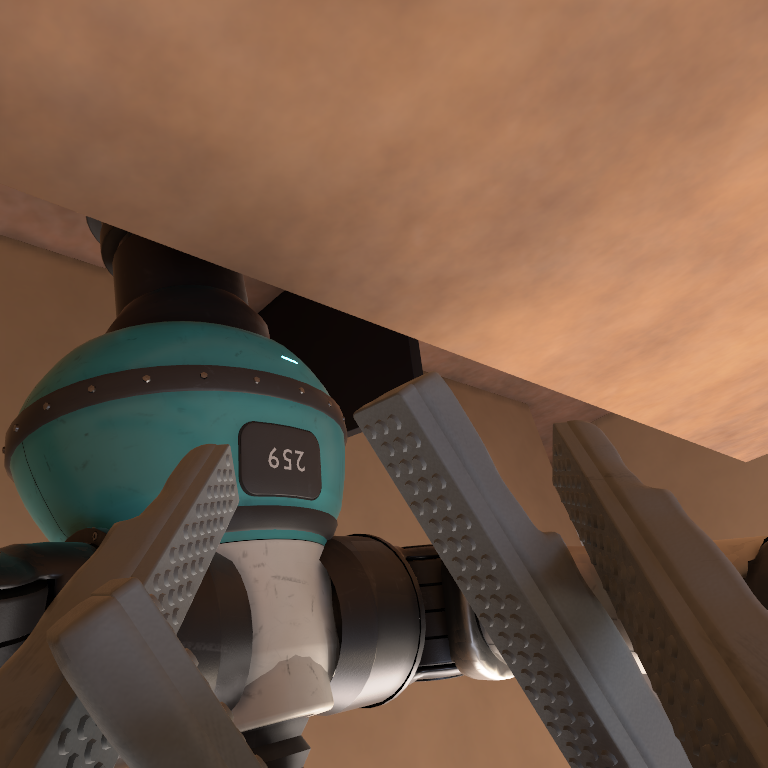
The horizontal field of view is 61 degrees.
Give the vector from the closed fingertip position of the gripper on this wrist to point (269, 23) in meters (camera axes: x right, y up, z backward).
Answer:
(-0.053, 0.182, -0.124)

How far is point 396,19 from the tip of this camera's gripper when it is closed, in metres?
0.235

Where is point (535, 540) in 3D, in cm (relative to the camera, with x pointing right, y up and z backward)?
(2.7, -2.8, -11.5)

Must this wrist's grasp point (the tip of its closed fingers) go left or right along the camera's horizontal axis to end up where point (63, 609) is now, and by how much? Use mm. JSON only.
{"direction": "left", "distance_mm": 53}

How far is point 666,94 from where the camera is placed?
38.9cm

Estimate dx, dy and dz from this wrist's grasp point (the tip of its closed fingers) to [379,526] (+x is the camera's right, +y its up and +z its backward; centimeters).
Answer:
(-1.5, -39.9, -174.6)

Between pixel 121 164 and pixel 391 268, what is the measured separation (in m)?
0.199

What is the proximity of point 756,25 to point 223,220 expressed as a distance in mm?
320

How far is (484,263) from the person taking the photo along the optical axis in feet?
1.634

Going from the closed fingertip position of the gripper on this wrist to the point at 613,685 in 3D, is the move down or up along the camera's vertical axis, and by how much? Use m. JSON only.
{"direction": "down", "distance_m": 0.033}

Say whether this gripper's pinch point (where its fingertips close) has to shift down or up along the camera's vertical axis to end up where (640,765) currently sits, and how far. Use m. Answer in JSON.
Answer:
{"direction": "down", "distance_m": 0.047}

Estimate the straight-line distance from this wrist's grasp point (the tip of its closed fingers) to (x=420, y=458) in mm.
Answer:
55

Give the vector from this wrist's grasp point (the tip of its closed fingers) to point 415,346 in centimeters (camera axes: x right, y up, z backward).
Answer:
(7.2, 10.9, -136.9)

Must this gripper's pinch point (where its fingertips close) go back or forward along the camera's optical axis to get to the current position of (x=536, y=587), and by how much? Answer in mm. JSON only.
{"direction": "back", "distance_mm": 54}

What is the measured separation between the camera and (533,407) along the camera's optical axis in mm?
3209

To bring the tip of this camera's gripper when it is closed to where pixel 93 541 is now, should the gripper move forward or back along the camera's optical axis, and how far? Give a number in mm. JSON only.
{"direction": "forward", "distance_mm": 169}

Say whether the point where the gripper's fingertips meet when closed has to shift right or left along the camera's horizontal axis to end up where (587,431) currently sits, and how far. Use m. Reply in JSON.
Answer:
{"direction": "right", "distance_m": 0.046}

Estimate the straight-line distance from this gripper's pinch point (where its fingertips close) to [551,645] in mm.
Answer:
66

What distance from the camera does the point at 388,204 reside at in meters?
0.414

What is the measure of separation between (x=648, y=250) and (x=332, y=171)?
29.8 cm
